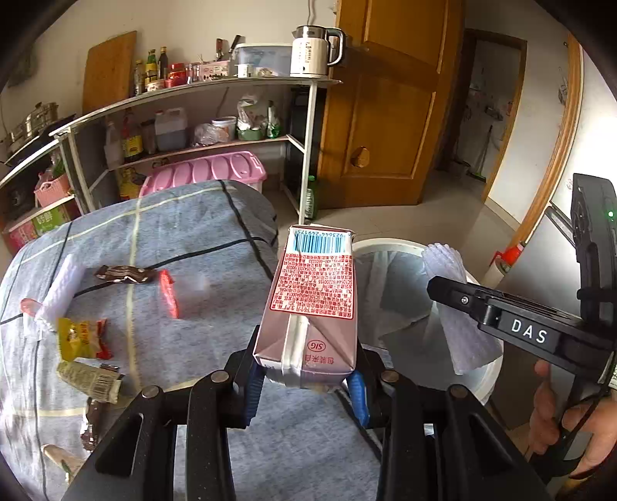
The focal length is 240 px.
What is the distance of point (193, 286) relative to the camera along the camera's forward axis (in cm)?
22.9

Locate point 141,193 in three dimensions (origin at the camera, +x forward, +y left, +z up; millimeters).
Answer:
(748, 658, 305)

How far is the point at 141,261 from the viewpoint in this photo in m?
0.25

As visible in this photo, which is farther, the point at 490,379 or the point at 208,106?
the point at 208,106

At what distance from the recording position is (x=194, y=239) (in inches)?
10.94

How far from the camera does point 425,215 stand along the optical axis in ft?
4.77

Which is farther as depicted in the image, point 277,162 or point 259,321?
point 277,162

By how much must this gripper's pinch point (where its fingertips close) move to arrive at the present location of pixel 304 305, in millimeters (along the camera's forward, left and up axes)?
(-38, 0, 21)

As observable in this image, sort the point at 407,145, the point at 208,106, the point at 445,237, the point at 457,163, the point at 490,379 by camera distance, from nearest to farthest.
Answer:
the point at 490,379
the point at 208,106
the point at 407,145
the point at 445,237
the point at 457,163

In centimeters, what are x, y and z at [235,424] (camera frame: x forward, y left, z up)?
(6.1, 2.2, -4.9)

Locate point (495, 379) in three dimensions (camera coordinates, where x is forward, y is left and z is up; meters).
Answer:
(0.169, -0.199, -0.115)

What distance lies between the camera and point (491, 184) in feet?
5.71

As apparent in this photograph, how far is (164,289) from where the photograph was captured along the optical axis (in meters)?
0.20

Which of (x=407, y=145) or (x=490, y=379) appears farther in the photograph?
(x=407, y=145)

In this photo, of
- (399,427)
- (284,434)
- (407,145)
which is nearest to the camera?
(399,427)

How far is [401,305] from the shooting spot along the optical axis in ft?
1.24

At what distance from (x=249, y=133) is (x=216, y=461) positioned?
1.23 metres

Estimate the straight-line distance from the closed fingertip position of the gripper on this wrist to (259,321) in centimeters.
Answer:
9.0

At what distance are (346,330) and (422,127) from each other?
4.856 ft

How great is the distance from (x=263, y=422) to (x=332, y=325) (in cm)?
11.7

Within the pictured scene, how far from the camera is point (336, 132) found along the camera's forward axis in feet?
3.34

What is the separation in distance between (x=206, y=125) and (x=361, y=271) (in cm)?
108.5

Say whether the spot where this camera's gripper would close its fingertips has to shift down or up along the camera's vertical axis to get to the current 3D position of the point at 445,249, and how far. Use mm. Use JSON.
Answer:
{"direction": "up", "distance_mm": 52}

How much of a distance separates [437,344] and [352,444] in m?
0.24

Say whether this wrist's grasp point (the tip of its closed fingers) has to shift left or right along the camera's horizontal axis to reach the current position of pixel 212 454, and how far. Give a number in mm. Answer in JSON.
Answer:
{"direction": "left", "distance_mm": 22}

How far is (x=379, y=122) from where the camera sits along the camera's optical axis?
1021 millimetres

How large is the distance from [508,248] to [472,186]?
1.94m
